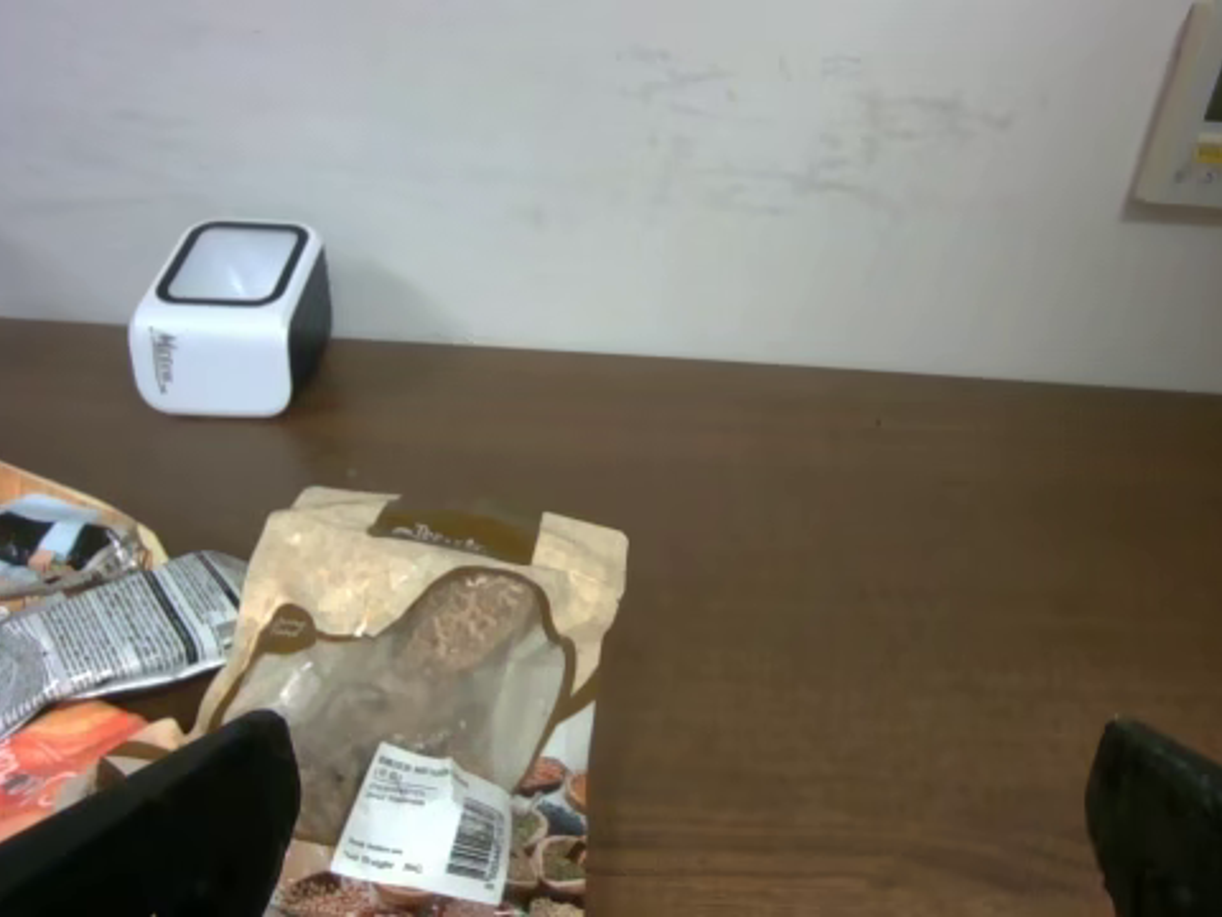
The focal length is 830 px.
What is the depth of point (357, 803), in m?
0.242
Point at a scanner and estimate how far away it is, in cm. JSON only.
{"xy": [227, 317], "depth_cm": 48.0}
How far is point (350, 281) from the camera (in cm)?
60.6
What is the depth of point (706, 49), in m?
0.536
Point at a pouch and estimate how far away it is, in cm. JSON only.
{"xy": [434, 676], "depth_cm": 29.7}
